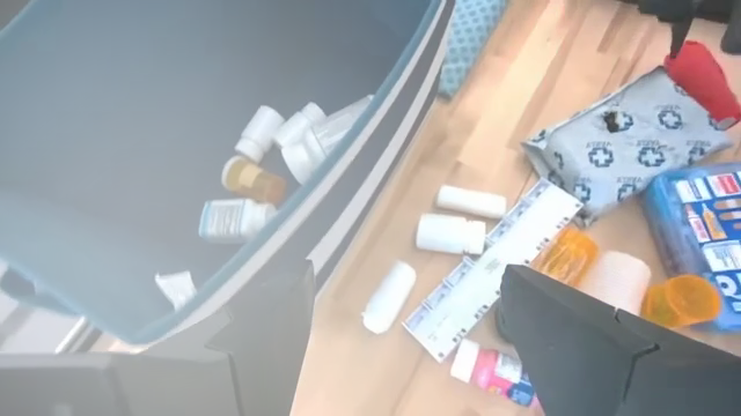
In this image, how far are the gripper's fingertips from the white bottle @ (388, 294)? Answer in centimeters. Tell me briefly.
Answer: Straight-line range from the fingertips to the white bottle @ (388, 294): 30.2 cm.
